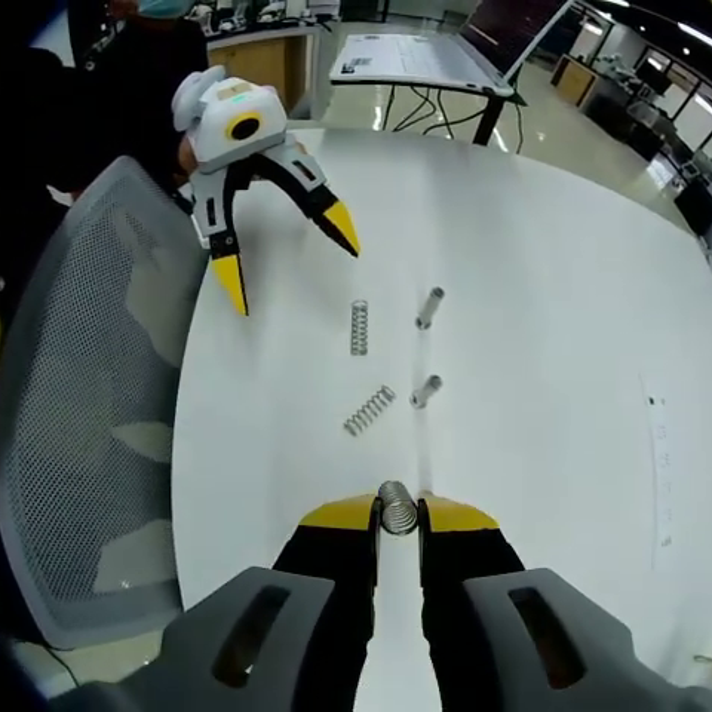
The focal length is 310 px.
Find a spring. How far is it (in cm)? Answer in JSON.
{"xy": [383, 399], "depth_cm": 28.4}
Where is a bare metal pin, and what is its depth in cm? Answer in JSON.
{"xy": [435, 295], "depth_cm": 26.7}
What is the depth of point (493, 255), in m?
0.37
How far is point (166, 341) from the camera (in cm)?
27.5
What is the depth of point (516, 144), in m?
1.87
